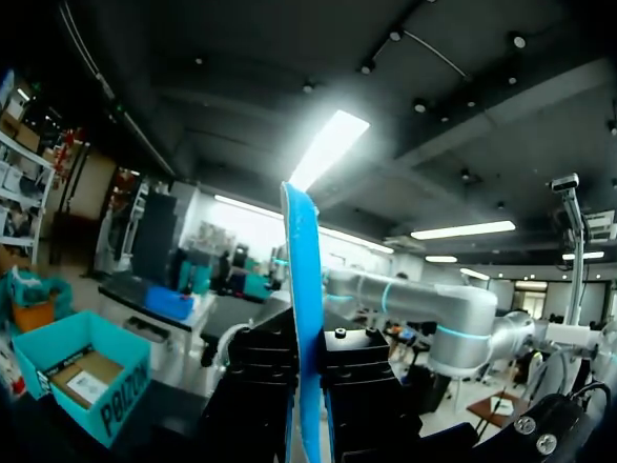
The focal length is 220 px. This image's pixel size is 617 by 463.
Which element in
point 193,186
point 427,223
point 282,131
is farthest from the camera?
point 193,186

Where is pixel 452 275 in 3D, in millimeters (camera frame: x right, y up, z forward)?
(4144, -1260, 5355)

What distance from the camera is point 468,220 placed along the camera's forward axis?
3444 mm

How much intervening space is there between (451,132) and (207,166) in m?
4.891

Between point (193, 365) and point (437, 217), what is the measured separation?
4.554 meters

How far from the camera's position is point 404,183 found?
332.8 cm

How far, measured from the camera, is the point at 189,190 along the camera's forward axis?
4725mm

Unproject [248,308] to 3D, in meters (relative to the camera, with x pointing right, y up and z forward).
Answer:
(-0.591, -0.765, 2.055)

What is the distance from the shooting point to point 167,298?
49.06 inches

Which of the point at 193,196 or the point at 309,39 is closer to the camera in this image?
the point at 309,39

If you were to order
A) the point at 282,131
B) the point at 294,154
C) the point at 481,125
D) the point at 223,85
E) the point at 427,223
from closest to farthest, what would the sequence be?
the point at 481,125, the point at 223,85, the point at 282,131, the point at 294,154, the point at 427,223

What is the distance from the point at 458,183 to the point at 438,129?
62.91 inches

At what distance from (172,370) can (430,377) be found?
2.226 metres

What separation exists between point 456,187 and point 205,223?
5027 millimetres

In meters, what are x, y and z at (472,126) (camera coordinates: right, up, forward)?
(1.475, 0.938, 1.428)

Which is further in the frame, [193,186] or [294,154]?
[193,186]

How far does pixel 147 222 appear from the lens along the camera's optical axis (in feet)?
5.026

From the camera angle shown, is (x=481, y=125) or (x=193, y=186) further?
(x=193, y=186)

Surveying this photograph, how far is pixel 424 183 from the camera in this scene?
9.212 ft

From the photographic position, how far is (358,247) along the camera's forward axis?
210.70 inches

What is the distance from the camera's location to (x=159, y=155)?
11.647 feet

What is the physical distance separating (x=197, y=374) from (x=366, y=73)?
2.937m

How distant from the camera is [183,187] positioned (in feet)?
15.403
